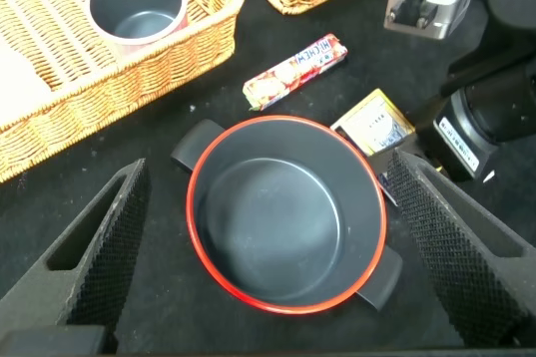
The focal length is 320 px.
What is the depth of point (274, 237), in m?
0.287
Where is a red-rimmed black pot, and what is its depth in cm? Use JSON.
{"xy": [285, 203], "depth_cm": 29.8}
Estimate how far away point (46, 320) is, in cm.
6.4
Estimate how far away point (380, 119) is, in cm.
29.9
